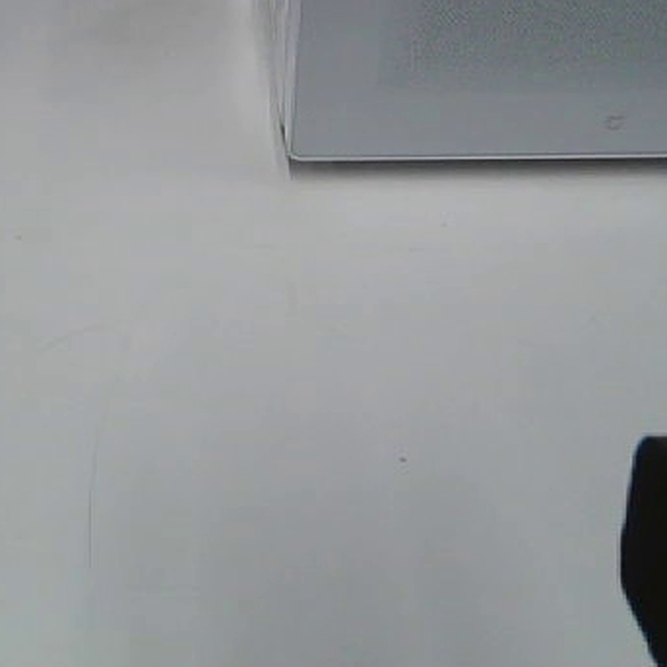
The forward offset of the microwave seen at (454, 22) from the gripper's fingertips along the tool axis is 38.1 centimeters.
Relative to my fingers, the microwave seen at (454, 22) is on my right.
